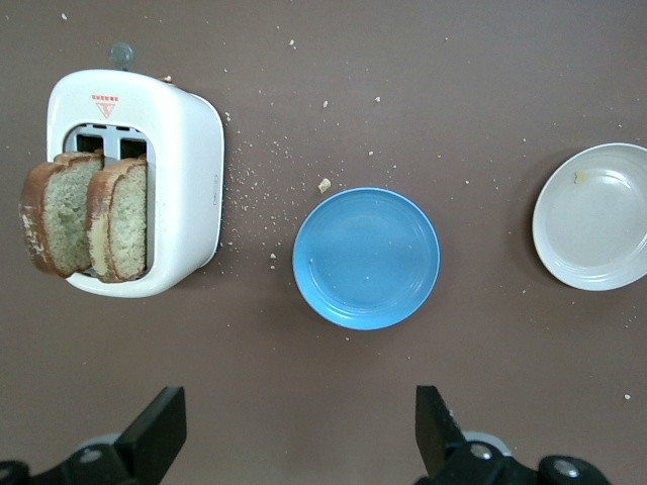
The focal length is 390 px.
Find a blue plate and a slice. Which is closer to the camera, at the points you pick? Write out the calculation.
Blue plate: at (367, 252), depth: about 54.5 cm
Slice: at (55, 189), depth: about 32.0 cm
Depths: 32.0 < 54.5
Answer: slice
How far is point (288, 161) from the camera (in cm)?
52.5
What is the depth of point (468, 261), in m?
0.55
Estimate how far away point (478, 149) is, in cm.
51.9
